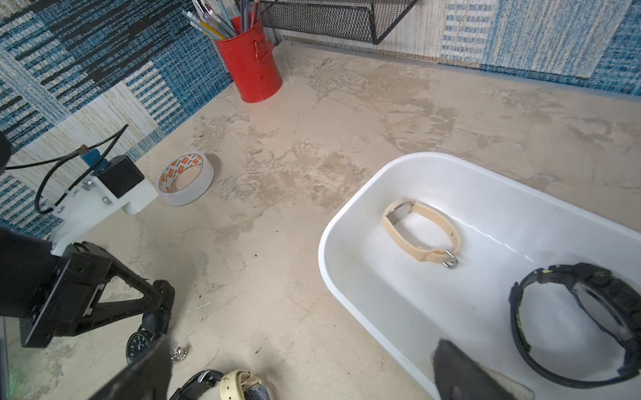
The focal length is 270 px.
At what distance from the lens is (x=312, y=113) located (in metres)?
0.47

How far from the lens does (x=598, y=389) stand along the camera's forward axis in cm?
19.9

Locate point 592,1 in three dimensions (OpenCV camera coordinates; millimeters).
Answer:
(315, -215, 338)

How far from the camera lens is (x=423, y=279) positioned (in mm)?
266

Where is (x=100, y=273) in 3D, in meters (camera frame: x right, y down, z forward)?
(-0.176, 0.054, 0.200)

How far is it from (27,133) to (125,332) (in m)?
0.42

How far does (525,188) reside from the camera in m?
0.23

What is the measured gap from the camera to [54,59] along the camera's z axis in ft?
1.45

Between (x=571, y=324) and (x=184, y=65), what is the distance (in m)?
0.74

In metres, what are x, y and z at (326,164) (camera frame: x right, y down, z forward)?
(0.008, -0.047, 0.389)

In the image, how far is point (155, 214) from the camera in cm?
41.6

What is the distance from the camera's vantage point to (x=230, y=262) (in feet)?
1.08

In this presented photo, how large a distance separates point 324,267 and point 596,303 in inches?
7.71

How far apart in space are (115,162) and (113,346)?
0.726ft

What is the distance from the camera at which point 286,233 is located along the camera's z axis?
336mm

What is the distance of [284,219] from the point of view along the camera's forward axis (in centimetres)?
35.1

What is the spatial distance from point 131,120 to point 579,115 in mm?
758

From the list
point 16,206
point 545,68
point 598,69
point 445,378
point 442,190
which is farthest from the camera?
point 16,206

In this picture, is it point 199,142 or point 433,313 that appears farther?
point 199,142

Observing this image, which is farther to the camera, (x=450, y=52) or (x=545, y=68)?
(x=450, y=52)

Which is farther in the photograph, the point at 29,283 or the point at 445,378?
the point at 29,283

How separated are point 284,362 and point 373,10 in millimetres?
403

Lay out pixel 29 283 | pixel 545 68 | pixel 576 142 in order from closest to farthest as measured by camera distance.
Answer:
pixel 29 283
pixel 576 142
pixel 545 68
